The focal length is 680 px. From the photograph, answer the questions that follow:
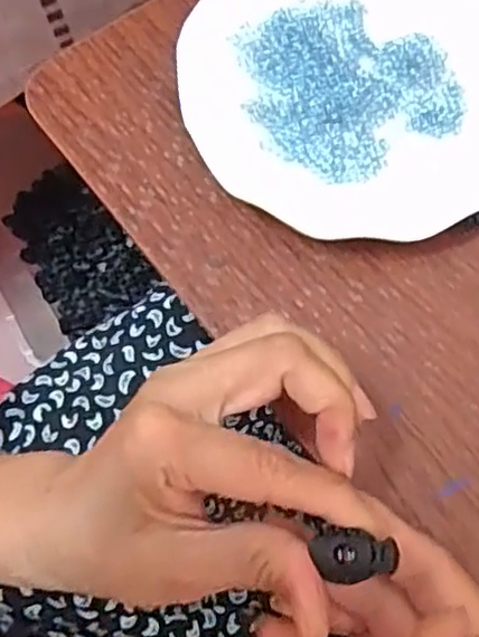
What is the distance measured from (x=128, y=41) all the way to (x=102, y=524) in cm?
25.3

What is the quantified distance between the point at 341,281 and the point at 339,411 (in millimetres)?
102

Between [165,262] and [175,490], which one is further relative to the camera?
[165,262]

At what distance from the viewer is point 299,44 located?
0.35 m

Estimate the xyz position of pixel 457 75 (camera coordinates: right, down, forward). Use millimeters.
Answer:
(118, -132, 345)

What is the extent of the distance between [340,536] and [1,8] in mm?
402

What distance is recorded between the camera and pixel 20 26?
1.549 feet

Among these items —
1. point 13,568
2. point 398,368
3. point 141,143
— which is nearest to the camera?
point 13,568

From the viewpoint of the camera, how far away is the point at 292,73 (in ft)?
1.14

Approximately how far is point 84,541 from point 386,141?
0.23 m

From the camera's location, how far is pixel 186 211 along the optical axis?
0.35 metres

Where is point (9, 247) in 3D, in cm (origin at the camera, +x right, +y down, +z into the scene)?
(-28.5, -9.6, 90.0)

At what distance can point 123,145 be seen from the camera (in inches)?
14.05

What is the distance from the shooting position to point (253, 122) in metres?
0.34

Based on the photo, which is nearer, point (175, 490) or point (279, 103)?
point (175, 490)

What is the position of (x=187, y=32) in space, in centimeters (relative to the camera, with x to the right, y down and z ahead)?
(-2.7, -14.9, 34.4)

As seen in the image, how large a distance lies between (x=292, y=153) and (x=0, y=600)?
0.28 m

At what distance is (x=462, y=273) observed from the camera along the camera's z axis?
0.33 metres

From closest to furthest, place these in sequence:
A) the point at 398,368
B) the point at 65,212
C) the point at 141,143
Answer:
the point at 398,368
the point at 141,143
the point at 65,212

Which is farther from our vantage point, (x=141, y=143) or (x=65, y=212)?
(x=65, y=212)

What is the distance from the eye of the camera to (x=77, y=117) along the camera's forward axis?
36.4cm

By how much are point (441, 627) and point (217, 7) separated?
0.983ft

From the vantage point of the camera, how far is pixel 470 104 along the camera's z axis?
1.116 feet
